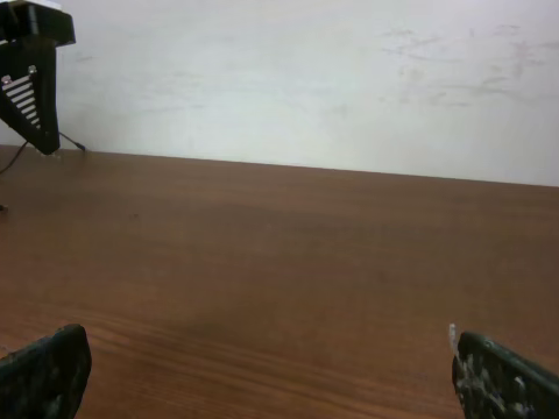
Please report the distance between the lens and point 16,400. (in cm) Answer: About 6.8 centimetres.
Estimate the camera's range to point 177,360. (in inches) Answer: The camera is 11.8 inches from point 177,360.
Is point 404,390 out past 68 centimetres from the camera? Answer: no
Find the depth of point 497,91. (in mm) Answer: It's roughly 516 millimetres from the lens.
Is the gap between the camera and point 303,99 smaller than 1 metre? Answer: yes
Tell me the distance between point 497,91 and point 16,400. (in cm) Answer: Roughly 59.9 centimetres.
